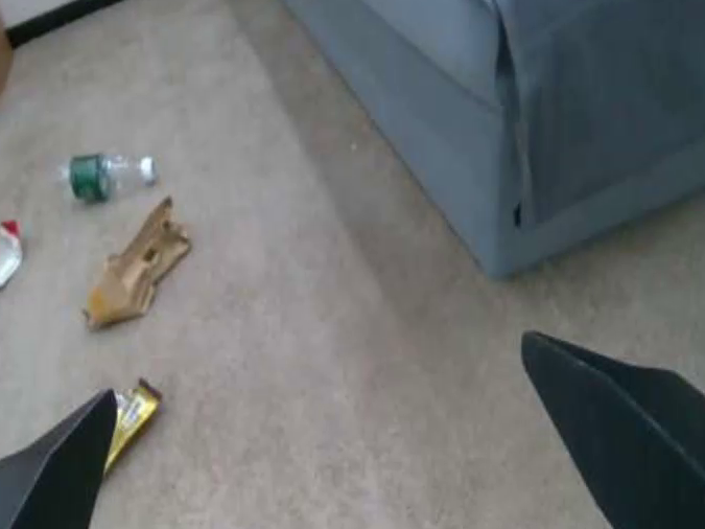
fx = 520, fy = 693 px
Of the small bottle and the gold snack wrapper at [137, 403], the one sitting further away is the small bottle.
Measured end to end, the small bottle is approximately 152 mm.
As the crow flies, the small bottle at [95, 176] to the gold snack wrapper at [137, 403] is 417 mm.
